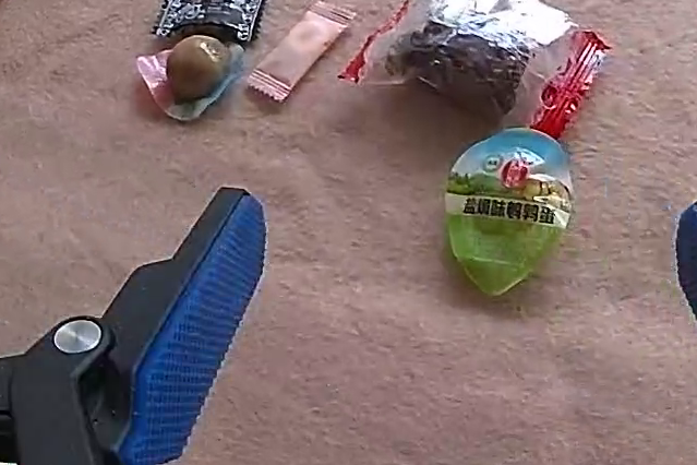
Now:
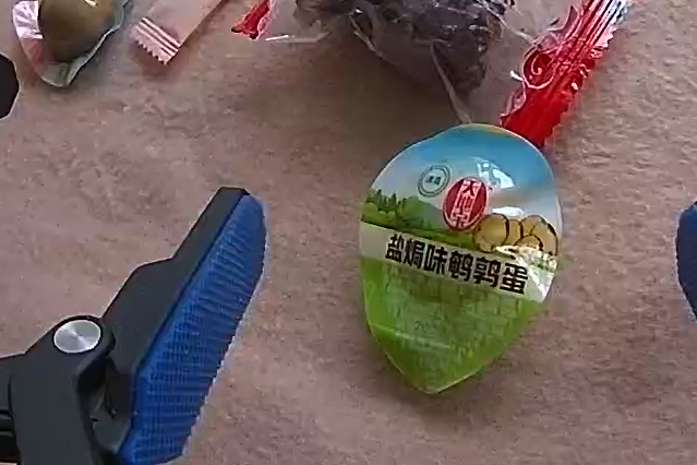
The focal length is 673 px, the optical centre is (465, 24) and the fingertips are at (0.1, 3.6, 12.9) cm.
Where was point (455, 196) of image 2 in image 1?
[508, 170]
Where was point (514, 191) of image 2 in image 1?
[543, 166]
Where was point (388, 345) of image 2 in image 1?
[469, 266]
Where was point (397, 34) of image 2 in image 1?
[464, 76]
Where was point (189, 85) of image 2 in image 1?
[300, 116]
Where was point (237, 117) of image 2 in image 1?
[341, 136]
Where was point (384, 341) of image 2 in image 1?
[466, 264]
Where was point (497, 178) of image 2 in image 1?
[532, 159]
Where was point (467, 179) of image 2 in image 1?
[514, 160]
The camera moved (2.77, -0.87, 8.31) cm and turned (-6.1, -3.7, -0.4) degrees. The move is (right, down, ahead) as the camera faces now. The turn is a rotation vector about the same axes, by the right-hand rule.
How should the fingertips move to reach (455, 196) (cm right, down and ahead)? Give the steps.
Same point in image 1: (508, 170)
Lens distortion: small
With the camera's turn undone = (508, 170) rotated by (6.1, 3.7, 0.4) degrees = (550, 97)
Parallax in y = 97 - 196 = -99 px
Pixels from centre = 97 - 24 = 73 px
Depth = (focal length · move down - pixels from centre · move ahead) / parallax = (673 · (-0.87) - 73 · 8.31) / (-99) = (-585.51 - 606.63) / (-99) = -1192.14 / (-99) = 12.0 cm
Right of the camera = (x - centre x) · depth / focal length = (455 - 465) · 12.0 / 673 = -0.2 cm
Down from the camera = (y - centre y) · depth / focal length = (196 - 24) · 12.0 / 673 = 3.1 cm
From the fingertips = (right, down, depth) - fingertips = (-0.2, 3.1, 12.0) - (0.1, 3.6, 12.9) = (-0.3, -0.5, -0.9) cm
Between the fingers? yes
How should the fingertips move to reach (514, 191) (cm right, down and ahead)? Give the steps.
Same point in image 1: (543, 166)
Lens distortion: small
With the camera's turn undone = (543, 166) rotated by (6.1, 3.7, 0.4) degrees = (585, 94)
Parallax in y = 94 - 191 = -97 px
Pixels from centre = 94 - 24 = 70 px
Depth = (focal length · move down - pixels from centre · move ahead) / parallax = (673 · (-0.87) - 70 · 8.31) / (-97) = (-585.51 - 581.7) / (-97) = -1167.21 / (-97) = 12.0 cm
Right of the camera = (x - centre x) · depth / focal length = (514 - 465) · 12.0 / 673 = 0.9 cm
Down from the camera = (y - centre y) · depth / focal length = (191 - 24) · 12.0 / 673 = 3.0 cm
From the fingertips = (right, down, depth) - fingertips = (0.9, 3.0, 12.0) - (0.1, 3.6, 12.9) = (0.8, -0.6, -0.9) cm
Between the fingers? yes
